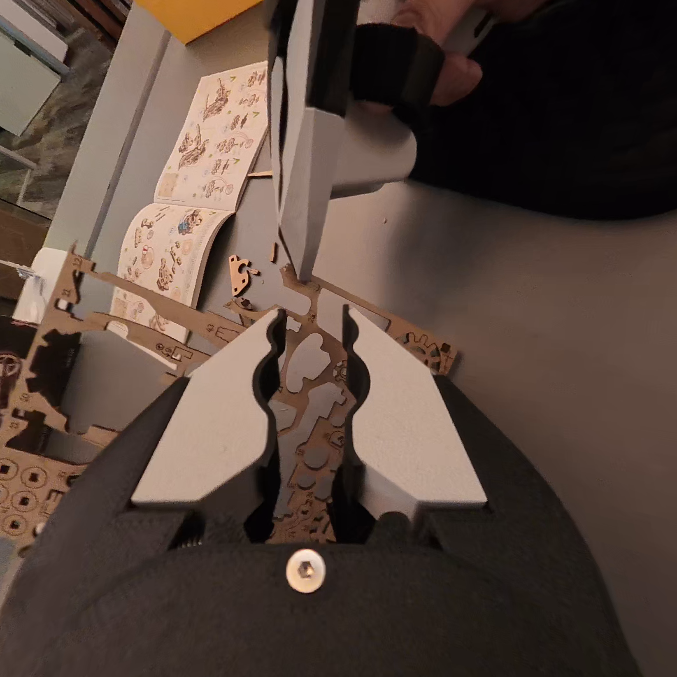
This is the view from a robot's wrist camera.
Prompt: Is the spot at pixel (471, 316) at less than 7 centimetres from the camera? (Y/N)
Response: N.

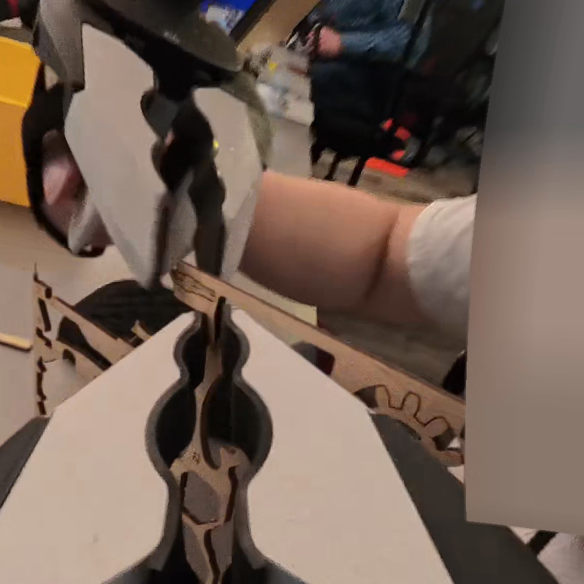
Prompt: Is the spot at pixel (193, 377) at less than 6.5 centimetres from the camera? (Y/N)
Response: N.

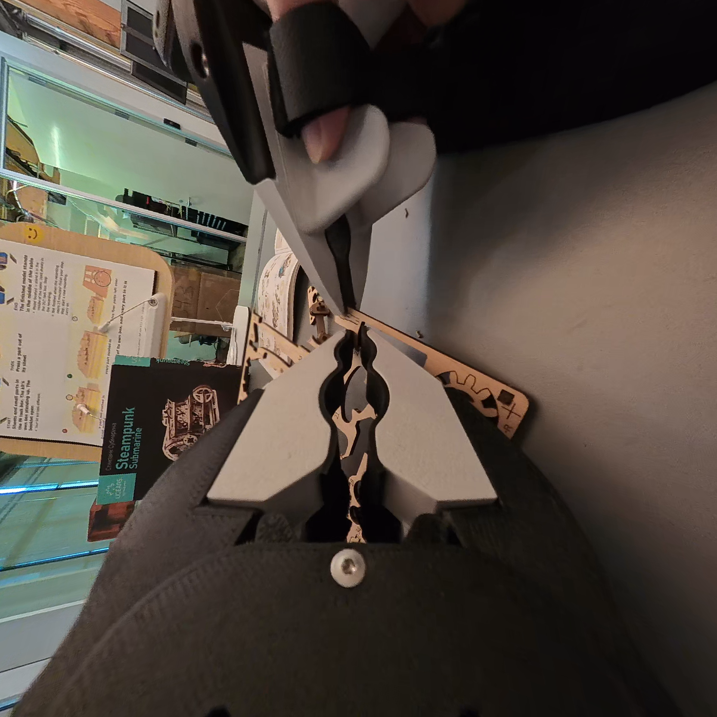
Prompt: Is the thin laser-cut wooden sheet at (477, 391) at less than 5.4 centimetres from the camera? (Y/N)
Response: N.

